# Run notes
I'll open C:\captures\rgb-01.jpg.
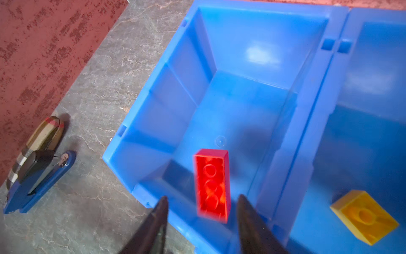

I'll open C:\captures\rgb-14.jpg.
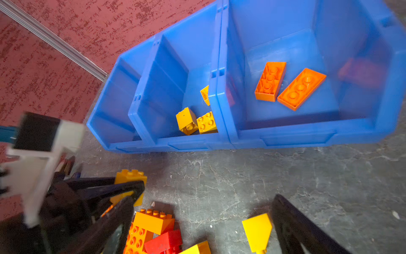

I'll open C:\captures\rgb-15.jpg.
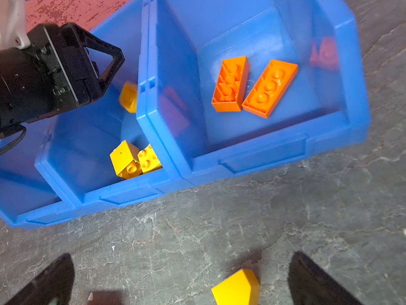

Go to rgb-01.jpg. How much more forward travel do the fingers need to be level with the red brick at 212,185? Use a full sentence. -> The fingertips would come level with the red brick at 212,185 after a forward move of 1.8 inches.
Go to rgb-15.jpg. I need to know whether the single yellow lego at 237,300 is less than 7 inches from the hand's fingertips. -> yes
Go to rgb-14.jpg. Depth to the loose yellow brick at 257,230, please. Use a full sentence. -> From the lens, the loose yellow brick at 257,230 is about 6.4 inches away.
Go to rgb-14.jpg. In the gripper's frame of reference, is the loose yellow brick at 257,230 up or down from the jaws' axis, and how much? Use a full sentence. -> In the gripper's frame, the loose yellow brick at 257,230 sits relative to its pointing line, up or down, at 3.5 inches down.
